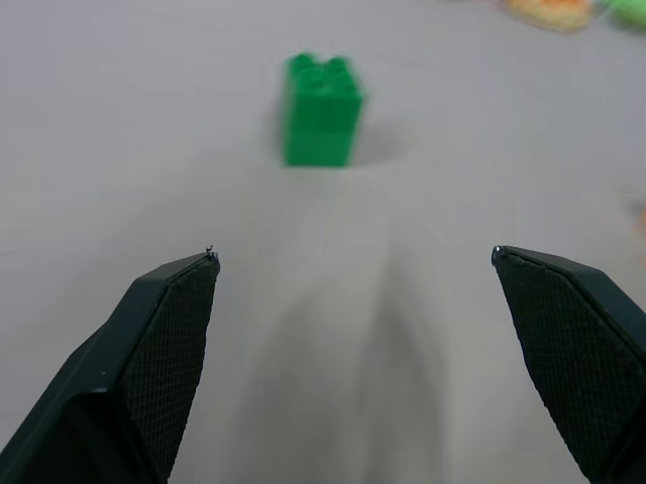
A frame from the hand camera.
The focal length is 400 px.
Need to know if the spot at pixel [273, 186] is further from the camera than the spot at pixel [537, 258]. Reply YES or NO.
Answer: YES
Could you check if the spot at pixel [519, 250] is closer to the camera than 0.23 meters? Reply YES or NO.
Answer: YES
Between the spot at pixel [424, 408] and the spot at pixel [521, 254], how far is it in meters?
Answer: 0.058 meters
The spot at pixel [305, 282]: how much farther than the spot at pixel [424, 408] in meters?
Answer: 0.021 meters
